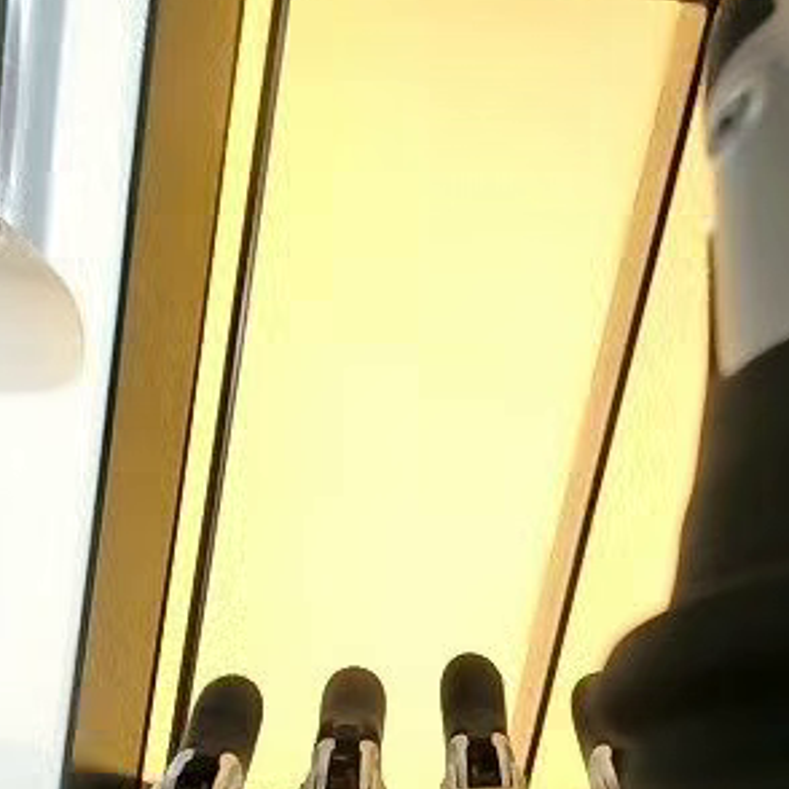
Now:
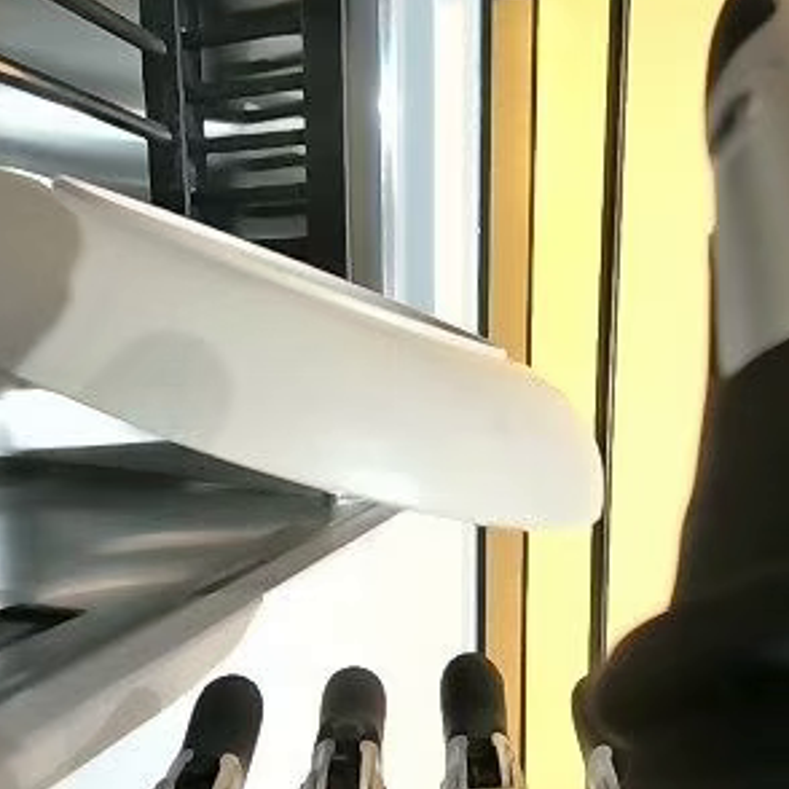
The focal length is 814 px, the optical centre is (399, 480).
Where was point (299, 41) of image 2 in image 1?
out of view
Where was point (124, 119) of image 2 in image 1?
out of view
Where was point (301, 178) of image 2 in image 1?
out of view
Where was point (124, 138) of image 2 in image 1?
out of view
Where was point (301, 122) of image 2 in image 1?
out of view
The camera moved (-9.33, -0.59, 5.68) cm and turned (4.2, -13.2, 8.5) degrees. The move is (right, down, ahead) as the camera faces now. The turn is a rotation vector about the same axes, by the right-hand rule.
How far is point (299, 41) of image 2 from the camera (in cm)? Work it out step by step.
In image 1: out of view, so can't triangulate
Depth by eye ~ 30.0 cm
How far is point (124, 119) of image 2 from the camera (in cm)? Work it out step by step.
In image 1: out of view, so can't triangulate
Depth by eye ~ 29.4 cm
